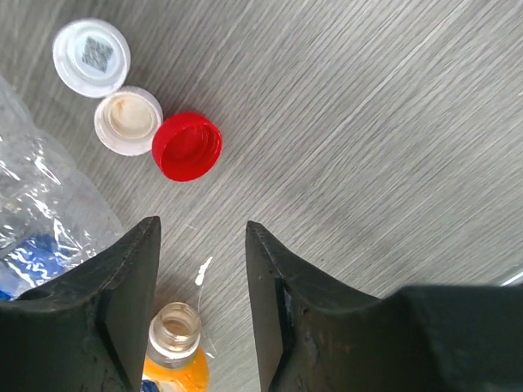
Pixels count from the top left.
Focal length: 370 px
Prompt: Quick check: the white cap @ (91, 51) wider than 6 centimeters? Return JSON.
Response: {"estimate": false}

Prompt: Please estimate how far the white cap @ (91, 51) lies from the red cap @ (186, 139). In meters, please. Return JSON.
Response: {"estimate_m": 0.056}

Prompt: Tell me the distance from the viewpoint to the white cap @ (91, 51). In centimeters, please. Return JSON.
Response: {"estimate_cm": 16.0}

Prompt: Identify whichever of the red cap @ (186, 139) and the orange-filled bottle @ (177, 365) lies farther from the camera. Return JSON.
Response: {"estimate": "orange-filled bottle"}

